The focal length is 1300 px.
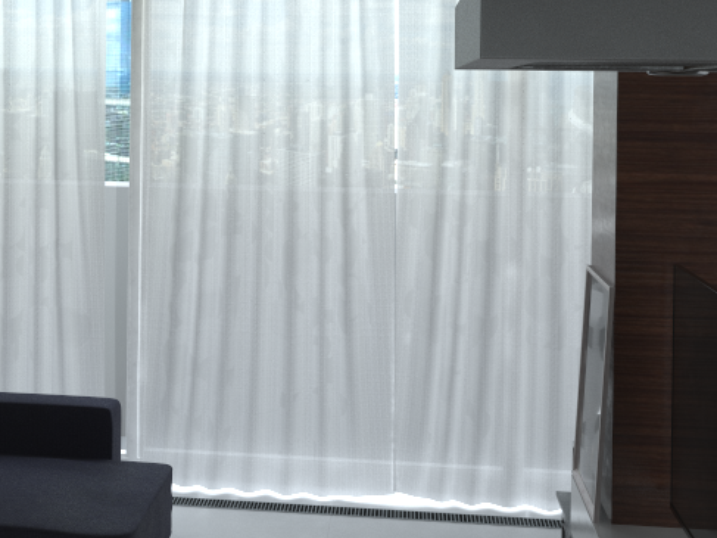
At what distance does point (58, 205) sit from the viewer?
5.74 m

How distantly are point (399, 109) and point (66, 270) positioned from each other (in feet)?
5.43

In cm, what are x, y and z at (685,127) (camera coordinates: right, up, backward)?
(96, 42, -393)

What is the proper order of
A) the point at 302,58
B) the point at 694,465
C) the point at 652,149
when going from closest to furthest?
the point at 694,465 < the point at 652,149 < the point at 302,58

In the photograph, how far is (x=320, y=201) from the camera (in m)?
5.68

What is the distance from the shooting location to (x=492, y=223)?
563cm

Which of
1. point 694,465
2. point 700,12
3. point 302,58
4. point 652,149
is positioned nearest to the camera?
point 700,12

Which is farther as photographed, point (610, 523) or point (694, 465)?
point (610, 523)

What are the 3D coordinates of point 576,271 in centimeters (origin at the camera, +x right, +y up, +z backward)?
(92, 0, -571)

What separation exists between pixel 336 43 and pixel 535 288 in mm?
1349

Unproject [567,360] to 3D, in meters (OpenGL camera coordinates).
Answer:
(0.88, -0.37, -5.77)

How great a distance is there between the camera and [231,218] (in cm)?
567

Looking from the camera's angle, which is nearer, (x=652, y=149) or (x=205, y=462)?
(x=652, y=149)

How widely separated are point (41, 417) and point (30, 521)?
0.83 meters

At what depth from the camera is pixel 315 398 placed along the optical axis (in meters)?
5.81

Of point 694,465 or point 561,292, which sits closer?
point 694,465

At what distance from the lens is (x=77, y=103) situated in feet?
18.7

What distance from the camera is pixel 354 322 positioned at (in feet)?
18.8

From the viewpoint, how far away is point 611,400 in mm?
4071

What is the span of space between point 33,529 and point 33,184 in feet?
6.16

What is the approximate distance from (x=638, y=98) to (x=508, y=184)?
1770 millimetres

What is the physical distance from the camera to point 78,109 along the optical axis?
5702 mm

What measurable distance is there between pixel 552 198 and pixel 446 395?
0.96 metres
